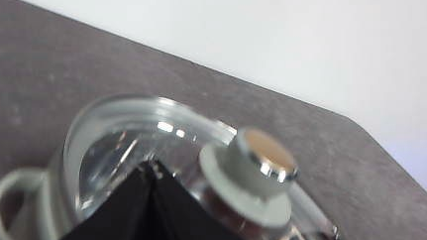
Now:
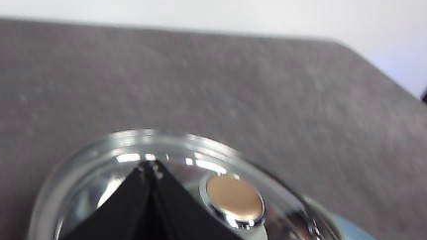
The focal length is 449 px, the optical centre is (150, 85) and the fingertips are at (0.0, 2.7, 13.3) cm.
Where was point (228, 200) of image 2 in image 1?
[265, 151]
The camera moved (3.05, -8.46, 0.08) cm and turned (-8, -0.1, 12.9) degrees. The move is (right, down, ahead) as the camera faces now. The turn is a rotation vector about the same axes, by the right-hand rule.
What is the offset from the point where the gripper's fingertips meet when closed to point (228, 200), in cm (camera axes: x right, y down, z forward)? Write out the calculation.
Match in image 1: (265, 151)
Lens distortion: small
Corrected for the turn = (265, 151) rotated by (8, 0.1, -12.9) degrees = (270, 61)
Shift in y = 61 − 200 = -139 px
Pixels from centre = 61 − 85 = -24 px
Depth = (focal length × move down − pixels from centre × move ahead) / shift = (449 × (-8.46) − (-24) × 0.08) / (-139) = (-3798.54 − (-1.92)) / (-139) = -3796.62 / (-139) = 27.3 cm
Right of the camera = (x − centre x) × depth / focal length = (228 − 150) × 27.3 / 449 = 4.7 cm
Down from the camera = (y − centre y) × depth / focal length = (200 − 85) × 27.3 / 449 = 7.0 cm
Offset = (right, down, depth) − fingertips = (4.7, 7.0, 27.3) − (0.0, 2.7, 13.3) = (4.7, 4.3, 14.0) cm
Is that point where the fingertips would close? no
